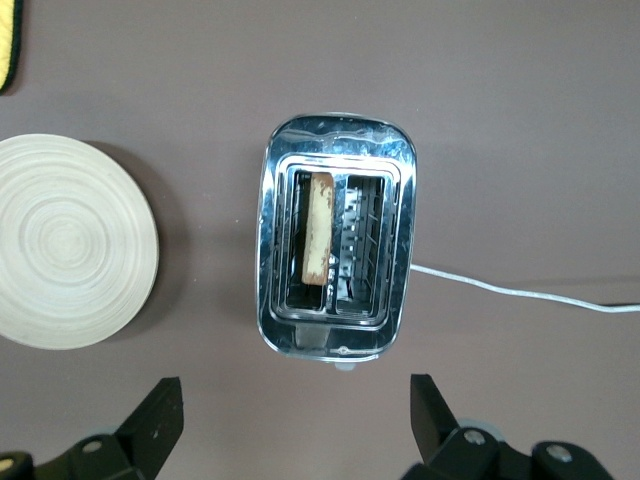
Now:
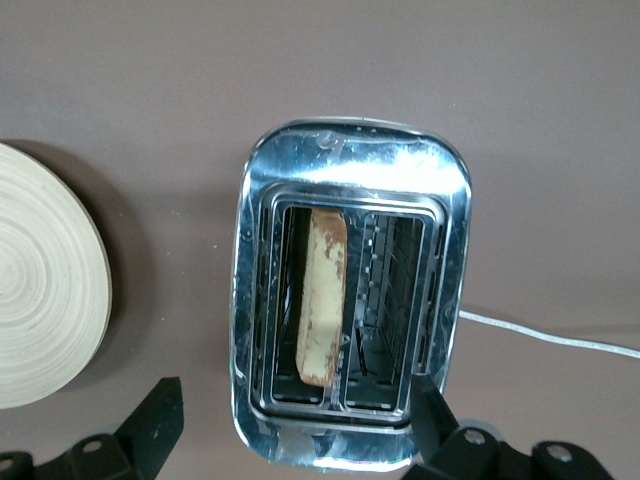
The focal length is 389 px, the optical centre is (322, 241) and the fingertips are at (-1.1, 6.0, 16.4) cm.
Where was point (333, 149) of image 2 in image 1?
[325, 132]
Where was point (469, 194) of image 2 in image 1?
[415, 160]
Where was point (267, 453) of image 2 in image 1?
[283, 346]
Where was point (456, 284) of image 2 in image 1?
[409, 221]
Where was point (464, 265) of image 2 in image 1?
[413, 209]
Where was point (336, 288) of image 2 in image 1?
[327, 213]
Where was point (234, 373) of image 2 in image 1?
[259, 287]
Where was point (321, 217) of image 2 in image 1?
[317, 174]
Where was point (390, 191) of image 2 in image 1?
[363, 160]
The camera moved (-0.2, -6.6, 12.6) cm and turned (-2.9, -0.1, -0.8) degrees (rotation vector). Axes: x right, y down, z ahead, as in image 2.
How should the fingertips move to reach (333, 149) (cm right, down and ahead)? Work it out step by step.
Match in image 1: (325, 132)
Lens distortion: small
With the camera's turn undone = (325, 132) rotated by (2.9, 0.1, 0.8) degrees = (327, 110)
Parallax in y = 110 − 149 = -39 px
Pixels from centre = 110 − 241 = -131 px
Depth = (focal length × move down − pixels from centre × move ahead) / parallax = (389 × (-6.6) − (-131) × 12.6) / (-39) = (-2567.4 − (-1650.6)) / (-39) = -916.8 / (-39) = 23.5 cm
Right of the camera = (x − centre x) × depth / focal length = (333 − 322) × 23.5 / 389 = 0.7 cm
Down from the camera = (y − centre y) × depth / focal length = (149 − 241) × 23.5 / 389 = -5.6 cm
From the fingertips = (right, down, depth) − fingertips = (0.7, -5.6, 23.5) − (-1.1, 6.0, 16.4) = (1.8, -11.6, 7.1) cm
Between the fingers? no
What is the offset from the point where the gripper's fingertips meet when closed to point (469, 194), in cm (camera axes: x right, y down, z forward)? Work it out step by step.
Match in image 1: (415, 160)
Lens distortion: small
With the camera's turn undone = (415, 160) rotated by (2.9, 0.1, 0.8) degrees = (418, 141)
Parallax in y = 141 − 194 = -53 px
Pixels from centre = 141 − 241 = -100 px
Depth = (focal length × move down − pixels from centre × move ahead) / parallax = (389 × (-6.6) − (-100) × 12.6) / (-53) = (-2567.4 − (-1260)) / (-53) = -1307.4 / (-53) = 24.7 cm
Right of the camera = (x − centre x) × depth / focal length = (469 − 322) × 24.7 / 389 = 9.3 cm
Down from the camera = (y − centre y) × depth / focal length = (194 − 241) × 24.7 / 389 = -3.0 cm
From the fingertips = (right, down, depth) − fingertips = (9.3, -3.0, 24.7) − (-1.1, 6.0, 16.4) = (10.4, -9.0, 8.3) cm
Between the fingers? no
